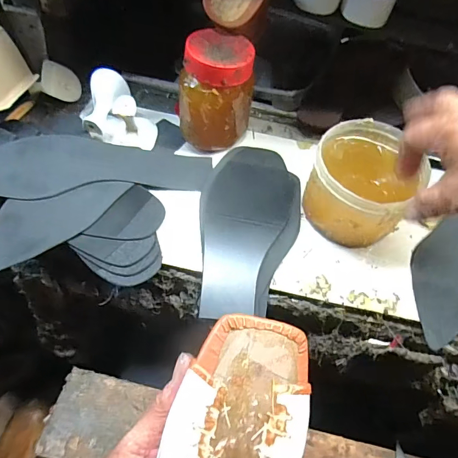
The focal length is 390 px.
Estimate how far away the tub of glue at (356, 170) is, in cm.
38.9
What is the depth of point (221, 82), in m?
0.384
